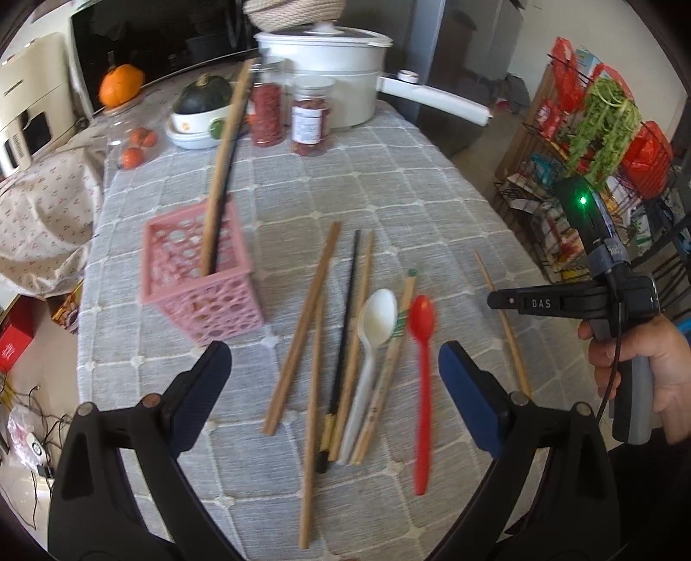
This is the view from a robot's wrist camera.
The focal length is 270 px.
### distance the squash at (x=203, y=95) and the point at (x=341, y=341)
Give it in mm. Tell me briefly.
Estimated: 420 millimetres.

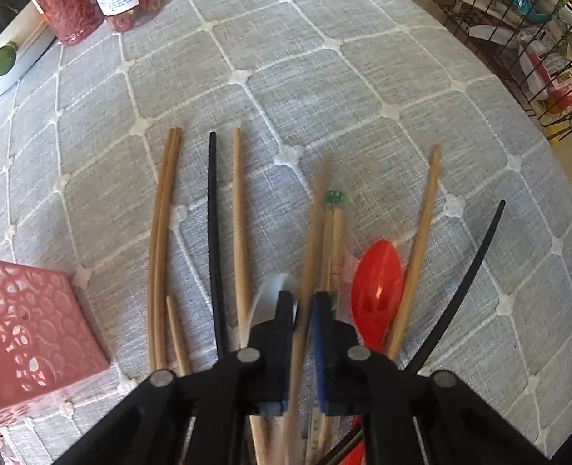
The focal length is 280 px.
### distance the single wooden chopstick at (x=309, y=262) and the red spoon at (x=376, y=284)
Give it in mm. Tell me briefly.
Estimated: 35 millimetres.

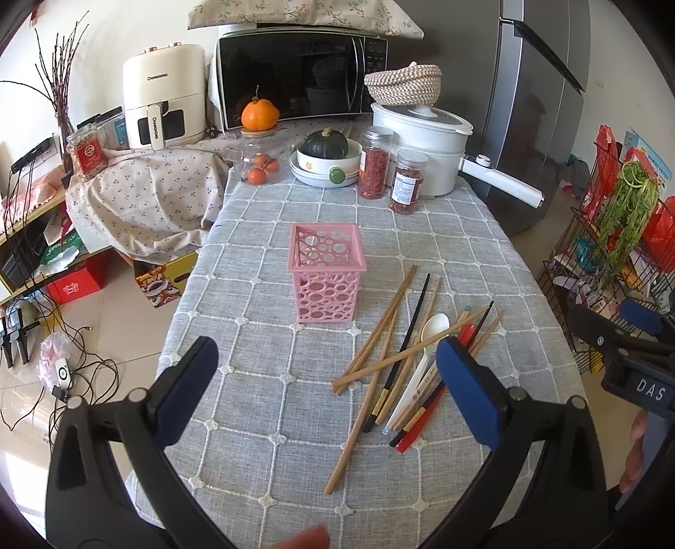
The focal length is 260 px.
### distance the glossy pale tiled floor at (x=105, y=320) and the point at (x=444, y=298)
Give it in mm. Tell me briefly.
Estimated: 954 millimetres.

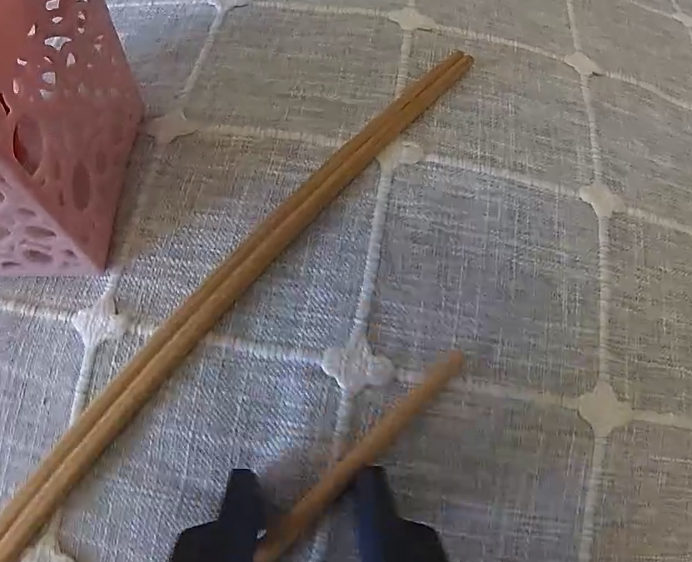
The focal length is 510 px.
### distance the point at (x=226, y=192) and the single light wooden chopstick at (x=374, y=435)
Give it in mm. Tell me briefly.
Estimated: 82 millimetres.

